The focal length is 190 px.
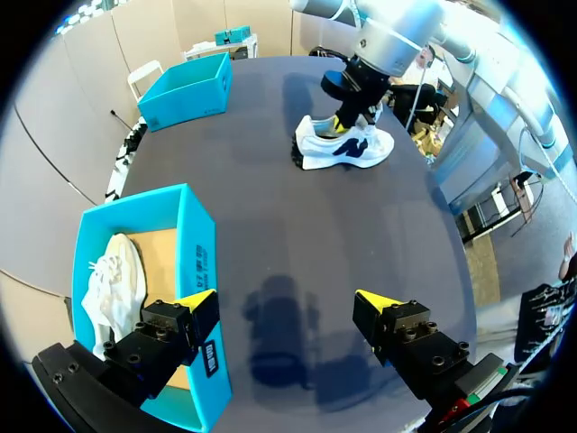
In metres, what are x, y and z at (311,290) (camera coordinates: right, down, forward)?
(0.045, 0.129, 0.334)

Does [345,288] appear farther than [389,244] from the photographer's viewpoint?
No

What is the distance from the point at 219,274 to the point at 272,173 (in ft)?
0.835

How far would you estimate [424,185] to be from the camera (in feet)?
1.469

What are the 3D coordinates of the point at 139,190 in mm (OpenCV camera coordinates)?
(-418, -86, 417)

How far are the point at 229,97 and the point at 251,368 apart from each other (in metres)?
0.821

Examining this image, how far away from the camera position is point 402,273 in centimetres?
34.6

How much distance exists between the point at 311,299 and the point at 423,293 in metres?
0.263

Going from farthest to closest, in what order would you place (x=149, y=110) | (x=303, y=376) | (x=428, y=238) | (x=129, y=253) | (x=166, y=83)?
1. (x=166, y=83)
2. (x=149, y=110)
3. (x=428, y=238)
4. (x=129, y=253)
5. (x=303, y=376)

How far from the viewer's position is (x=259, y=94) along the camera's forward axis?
1.974 feet

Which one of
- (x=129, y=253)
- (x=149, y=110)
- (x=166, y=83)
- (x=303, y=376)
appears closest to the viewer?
(x=303, y=376)

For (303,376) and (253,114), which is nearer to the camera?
(303,376)

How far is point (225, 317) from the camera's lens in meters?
0.307

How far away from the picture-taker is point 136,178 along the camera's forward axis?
1.430ft

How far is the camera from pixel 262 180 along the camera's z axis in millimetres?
430

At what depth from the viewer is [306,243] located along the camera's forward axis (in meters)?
0.372

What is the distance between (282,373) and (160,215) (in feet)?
1.230

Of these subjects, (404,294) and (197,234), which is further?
(404,294)

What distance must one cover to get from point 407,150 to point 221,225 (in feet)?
1.958

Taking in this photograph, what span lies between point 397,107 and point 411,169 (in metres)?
1.625

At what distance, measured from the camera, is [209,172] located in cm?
43.8

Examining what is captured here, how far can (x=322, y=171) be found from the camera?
44.6 centimetres

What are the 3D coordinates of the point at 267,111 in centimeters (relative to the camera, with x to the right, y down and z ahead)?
(-6.4, -35.8, 54.9)
